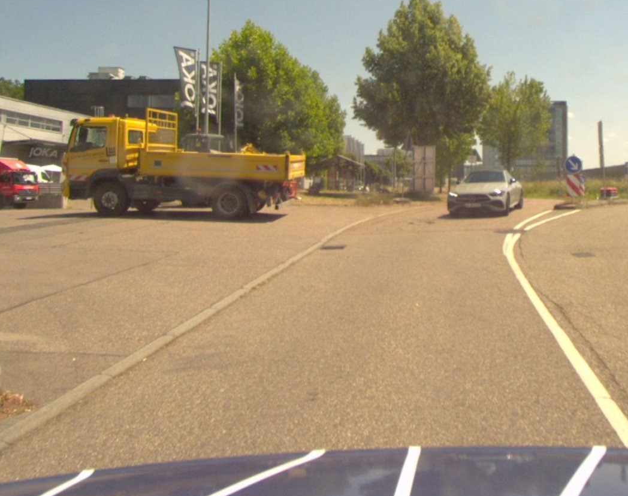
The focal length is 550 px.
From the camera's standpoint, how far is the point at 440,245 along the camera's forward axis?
447 inches

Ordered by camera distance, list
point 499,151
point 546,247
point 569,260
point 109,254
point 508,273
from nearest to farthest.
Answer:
1. point 508,273
2. point 569,260
3. point 546,247
4. point 109,254
5. point 499,151

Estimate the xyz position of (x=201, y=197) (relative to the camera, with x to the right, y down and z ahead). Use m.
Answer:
(-2.90, -1.45, 15.74)

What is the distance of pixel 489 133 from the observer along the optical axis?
136ft

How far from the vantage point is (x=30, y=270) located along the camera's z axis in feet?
31.5

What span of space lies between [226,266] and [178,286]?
1.48m

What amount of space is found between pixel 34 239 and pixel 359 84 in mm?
19026

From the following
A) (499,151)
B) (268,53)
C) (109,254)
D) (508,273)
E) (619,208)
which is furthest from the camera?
(499,151)

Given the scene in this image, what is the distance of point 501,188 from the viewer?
16368mm

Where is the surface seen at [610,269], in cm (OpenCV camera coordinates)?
(470, 37, 799)

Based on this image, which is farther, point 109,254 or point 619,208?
point 619,208

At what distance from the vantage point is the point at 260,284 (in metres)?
8.51

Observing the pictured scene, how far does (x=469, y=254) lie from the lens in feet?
33.8

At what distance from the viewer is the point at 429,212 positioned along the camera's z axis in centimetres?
1951

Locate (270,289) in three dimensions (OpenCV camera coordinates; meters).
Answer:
(-0.53, 0.57, 8.32)

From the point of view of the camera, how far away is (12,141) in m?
53.5

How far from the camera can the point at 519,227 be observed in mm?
13769

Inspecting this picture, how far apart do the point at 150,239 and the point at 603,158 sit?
15.8 m

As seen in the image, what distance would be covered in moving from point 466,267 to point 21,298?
20.5ft

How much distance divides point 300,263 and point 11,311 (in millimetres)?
4327

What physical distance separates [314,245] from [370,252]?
1533mm

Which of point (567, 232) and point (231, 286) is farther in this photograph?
point (567, 232)

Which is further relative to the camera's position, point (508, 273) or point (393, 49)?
point (393, 49)
